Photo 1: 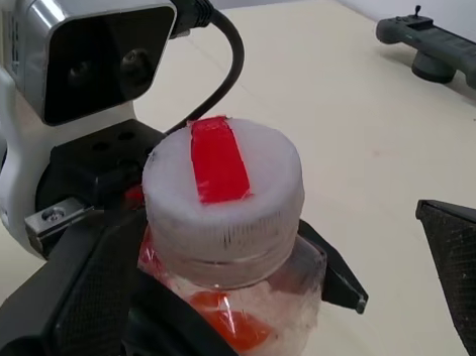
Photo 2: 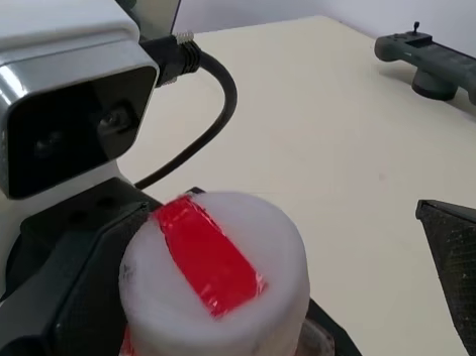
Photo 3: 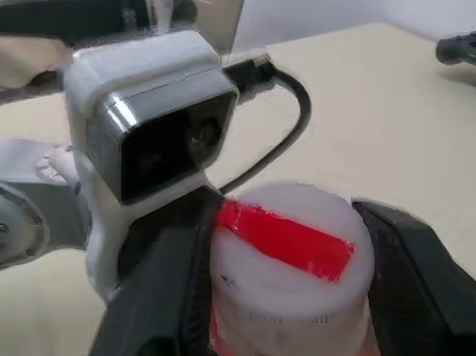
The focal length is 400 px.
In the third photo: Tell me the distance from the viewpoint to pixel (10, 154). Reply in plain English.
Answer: 210 mm, roughly.
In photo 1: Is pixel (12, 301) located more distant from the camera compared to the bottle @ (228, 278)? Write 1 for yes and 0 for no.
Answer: 0
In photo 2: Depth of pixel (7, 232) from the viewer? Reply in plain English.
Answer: Looks like 126 mm.
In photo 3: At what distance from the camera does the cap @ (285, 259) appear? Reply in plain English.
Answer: I'd estimate 82 mm.
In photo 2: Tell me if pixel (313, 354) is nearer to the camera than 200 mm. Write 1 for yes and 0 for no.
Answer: 1
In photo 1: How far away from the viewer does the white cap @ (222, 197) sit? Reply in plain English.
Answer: The white cap @ (222, 197) sits about 89 mm away.
